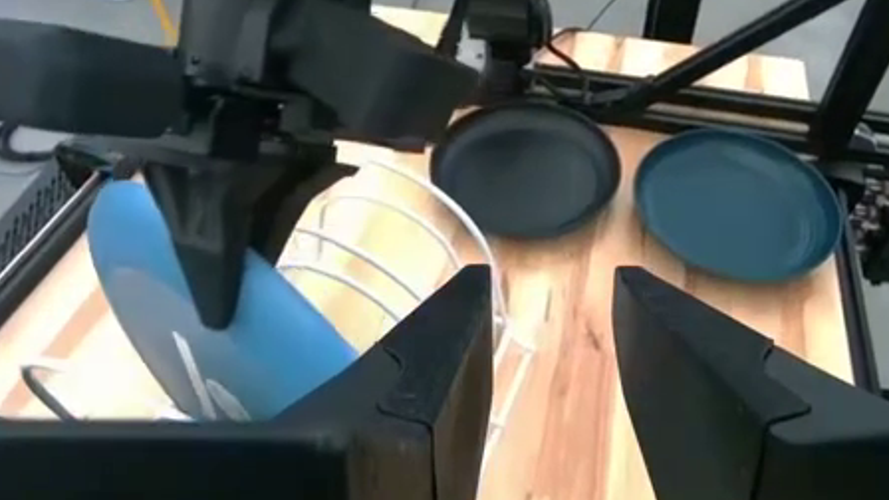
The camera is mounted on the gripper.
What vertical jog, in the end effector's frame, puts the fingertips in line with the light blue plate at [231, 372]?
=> down by 0.104 metres
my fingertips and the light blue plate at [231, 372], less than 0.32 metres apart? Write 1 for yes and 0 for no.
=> 1
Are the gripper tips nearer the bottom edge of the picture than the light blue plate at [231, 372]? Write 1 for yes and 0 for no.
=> 0
